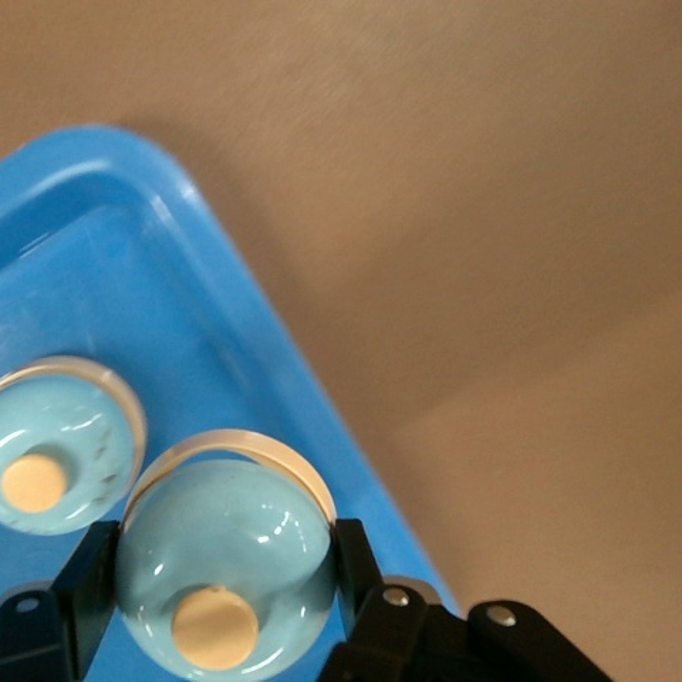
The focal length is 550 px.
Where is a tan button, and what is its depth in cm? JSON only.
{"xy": [216, 624], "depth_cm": 12.0}
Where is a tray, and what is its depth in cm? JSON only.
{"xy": [83, 247], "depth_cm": 20.5}
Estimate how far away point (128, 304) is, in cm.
21.1
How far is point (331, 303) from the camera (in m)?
0.223
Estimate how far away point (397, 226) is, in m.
0.219
